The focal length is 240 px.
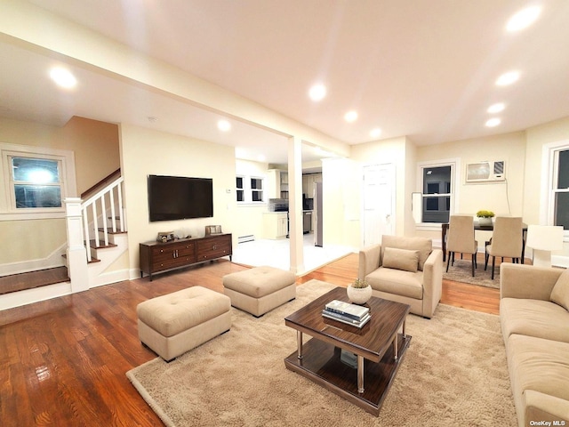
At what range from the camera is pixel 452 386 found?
5.45 feet

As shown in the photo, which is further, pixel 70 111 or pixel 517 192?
pixel 517 192

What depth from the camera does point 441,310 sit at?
277cm

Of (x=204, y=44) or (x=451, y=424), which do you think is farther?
(x=204, y=44)

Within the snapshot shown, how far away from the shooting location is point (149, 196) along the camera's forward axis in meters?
4.42

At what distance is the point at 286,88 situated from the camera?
9.86ft

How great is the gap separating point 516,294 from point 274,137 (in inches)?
173

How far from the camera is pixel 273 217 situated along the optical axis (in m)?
8.00

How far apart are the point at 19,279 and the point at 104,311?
199 cm

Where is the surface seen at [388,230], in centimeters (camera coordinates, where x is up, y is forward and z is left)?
(-40, 557, -238)

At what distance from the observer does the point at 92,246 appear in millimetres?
3934

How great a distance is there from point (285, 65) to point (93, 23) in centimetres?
163

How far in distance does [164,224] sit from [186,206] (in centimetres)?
54

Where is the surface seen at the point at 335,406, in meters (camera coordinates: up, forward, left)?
(-1.21, 1.52, -0.32)

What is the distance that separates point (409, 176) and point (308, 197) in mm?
4520

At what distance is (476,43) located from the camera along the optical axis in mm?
2164

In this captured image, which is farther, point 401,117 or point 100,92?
point 401,117

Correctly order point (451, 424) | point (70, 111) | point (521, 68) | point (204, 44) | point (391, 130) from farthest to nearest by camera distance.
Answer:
point (391, 130) > point (70, 111) > point (521, 68) > point (204, 44) > point (451, 424)

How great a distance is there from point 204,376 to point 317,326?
3.05ft

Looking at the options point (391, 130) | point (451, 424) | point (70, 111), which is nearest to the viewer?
point (451, 424)

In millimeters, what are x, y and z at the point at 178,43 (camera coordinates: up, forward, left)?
(1509, 2145, 942)

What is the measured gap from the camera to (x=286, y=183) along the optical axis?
30.3ft

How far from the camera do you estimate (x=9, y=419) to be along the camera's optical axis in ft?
4.86
